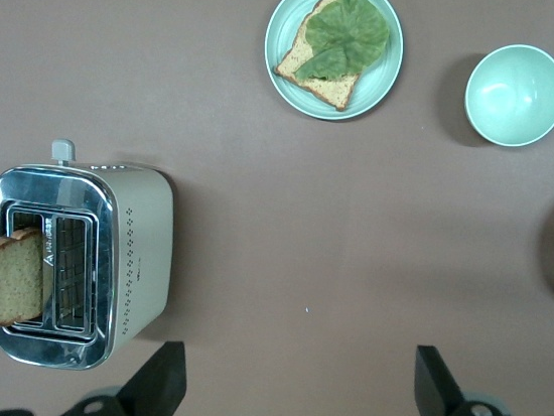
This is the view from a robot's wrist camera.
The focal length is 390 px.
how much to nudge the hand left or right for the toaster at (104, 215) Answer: That's 0.25 m left.
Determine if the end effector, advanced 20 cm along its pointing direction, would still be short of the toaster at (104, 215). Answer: yes
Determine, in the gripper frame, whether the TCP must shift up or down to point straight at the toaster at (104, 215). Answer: Shift up.
